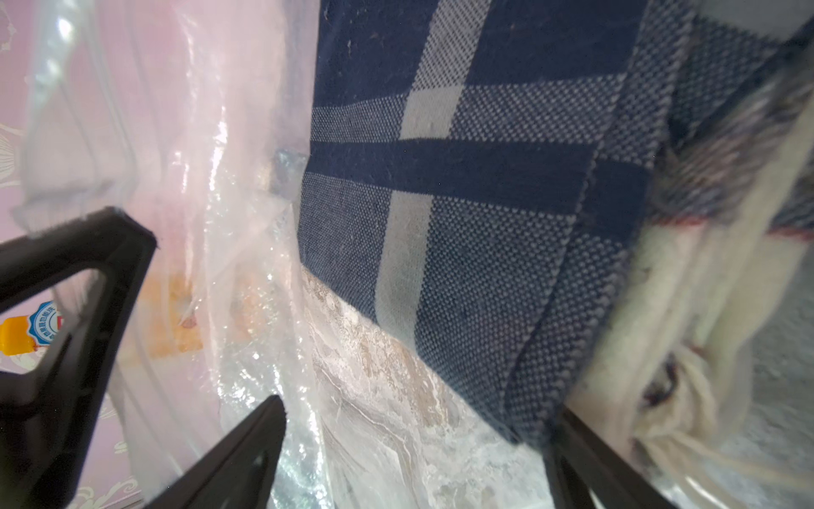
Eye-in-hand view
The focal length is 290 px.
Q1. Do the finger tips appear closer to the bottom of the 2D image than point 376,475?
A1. No.

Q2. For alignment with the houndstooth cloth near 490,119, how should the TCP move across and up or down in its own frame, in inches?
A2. To center the houndstooth cloth near 490,119 on the tool axis, the gripper moves 1.2 in to the right and 3.2 in up.

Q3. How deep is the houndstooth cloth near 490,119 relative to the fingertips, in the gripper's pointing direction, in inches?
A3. Estimated 2.2 in.

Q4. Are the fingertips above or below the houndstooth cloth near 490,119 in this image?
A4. The fingertips appear below the houndstooth cloth near 490,119 in the image.

